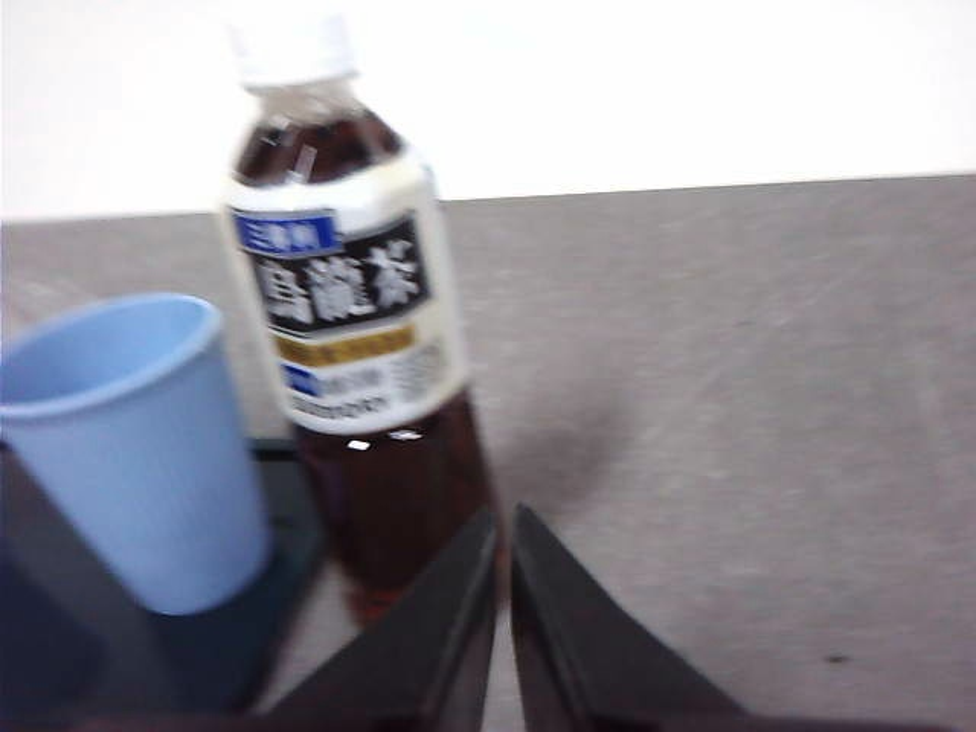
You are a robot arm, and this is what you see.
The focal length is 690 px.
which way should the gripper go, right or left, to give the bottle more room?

right

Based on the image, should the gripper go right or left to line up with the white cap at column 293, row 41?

left

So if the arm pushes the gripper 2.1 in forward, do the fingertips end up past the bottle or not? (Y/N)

N

